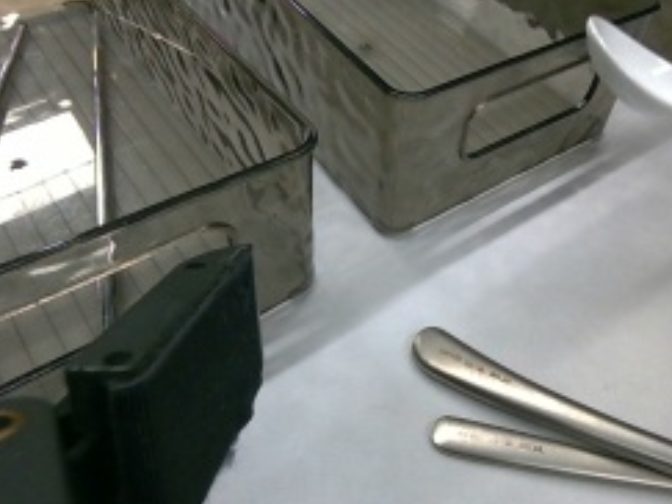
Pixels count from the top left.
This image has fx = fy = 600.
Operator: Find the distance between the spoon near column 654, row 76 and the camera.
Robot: The spoon near column 654, row 76 sits about 20 cm away.
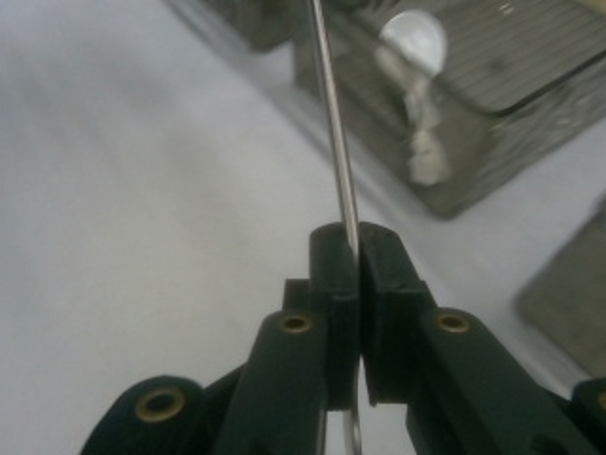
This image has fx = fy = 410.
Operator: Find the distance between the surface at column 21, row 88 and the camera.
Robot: The surface at column 21, row 88 sits about 29 cm away.
